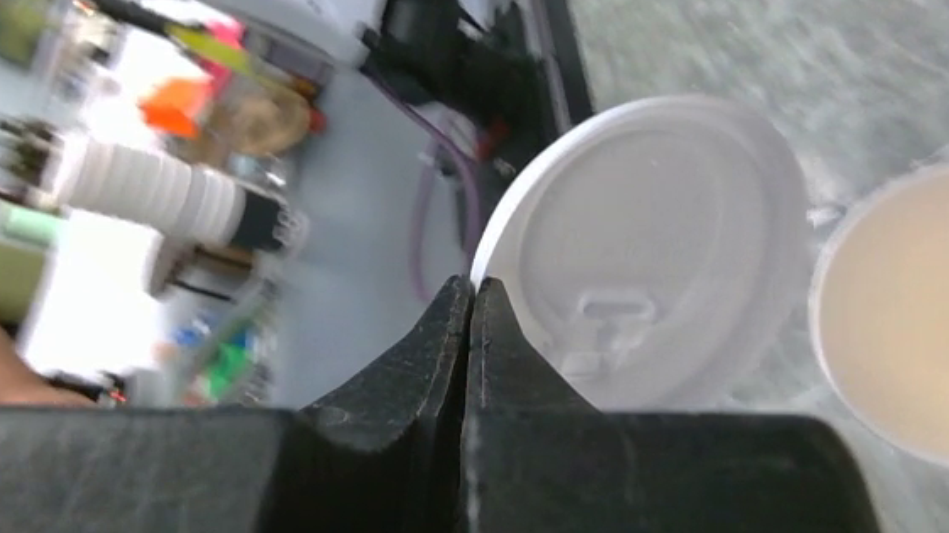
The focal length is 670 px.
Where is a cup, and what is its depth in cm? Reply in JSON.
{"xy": [919, 300], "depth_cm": 23.2}
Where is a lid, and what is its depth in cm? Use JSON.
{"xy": [645, 246], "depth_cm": 15.6}
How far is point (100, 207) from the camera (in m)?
0.72
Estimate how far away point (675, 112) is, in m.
0.14
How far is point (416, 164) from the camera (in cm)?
68.6
